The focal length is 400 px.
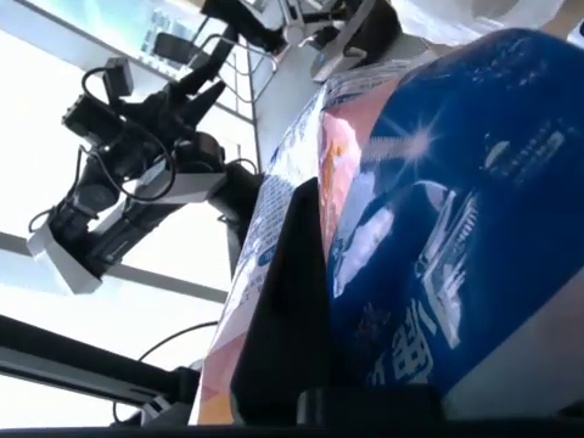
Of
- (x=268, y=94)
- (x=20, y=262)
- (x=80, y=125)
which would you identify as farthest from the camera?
(x=268, y=94)

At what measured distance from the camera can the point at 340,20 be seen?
7.097 feet

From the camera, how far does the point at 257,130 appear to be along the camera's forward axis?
3.338 metres

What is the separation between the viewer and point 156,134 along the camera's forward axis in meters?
0.604

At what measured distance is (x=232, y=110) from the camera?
3400 millimetres

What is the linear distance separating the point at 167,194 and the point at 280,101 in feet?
8.553

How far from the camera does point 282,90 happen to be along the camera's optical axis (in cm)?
309.1

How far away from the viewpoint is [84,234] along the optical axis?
26.40 inches

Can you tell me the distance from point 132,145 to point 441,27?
45.0cm

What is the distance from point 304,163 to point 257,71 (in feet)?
12.808

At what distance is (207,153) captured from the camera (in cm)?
63.8

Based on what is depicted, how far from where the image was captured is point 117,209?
65.2cm

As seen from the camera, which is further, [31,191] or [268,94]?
[268,94]

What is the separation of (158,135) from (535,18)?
508 mm

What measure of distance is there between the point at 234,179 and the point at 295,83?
2432mm

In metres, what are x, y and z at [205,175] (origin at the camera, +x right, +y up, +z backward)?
(-0.136, 0.069, -0.637)

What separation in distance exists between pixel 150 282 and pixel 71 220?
160.9cm

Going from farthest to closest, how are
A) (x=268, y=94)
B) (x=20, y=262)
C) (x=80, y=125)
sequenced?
(x=268, y=94), (x=20, y=262), (x=80, y=125)

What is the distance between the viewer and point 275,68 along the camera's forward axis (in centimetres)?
340.2

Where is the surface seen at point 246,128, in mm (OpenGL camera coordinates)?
(-383, 777, -3424)

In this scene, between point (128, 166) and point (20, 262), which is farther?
point (20, 262)

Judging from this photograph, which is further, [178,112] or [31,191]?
[31,191]

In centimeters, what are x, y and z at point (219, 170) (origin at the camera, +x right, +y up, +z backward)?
(-11.5, 7.8, -64.7)
